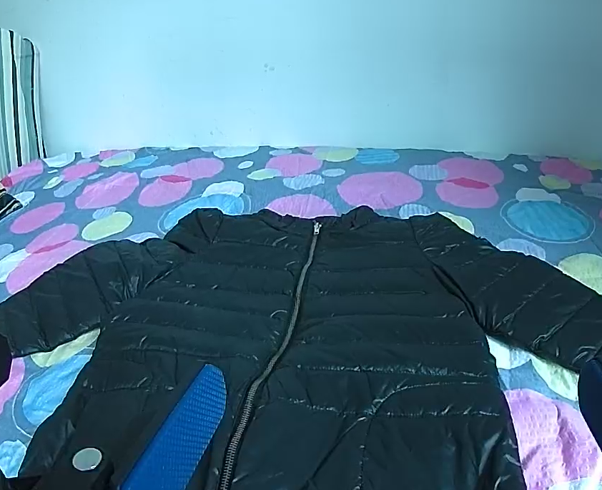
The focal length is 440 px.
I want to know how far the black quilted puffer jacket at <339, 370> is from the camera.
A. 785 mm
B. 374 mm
B. 374 mm
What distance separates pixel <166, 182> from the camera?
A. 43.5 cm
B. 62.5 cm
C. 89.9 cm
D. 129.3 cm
C. 89.9 cm
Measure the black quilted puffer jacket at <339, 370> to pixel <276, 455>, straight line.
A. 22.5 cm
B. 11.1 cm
B. 11.1 cm
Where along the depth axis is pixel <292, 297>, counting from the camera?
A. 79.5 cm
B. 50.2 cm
B. 50.2 cm
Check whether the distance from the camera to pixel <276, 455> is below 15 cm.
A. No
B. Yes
A. No
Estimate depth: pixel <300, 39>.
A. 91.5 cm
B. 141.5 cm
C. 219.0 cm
A. 91.5 cm
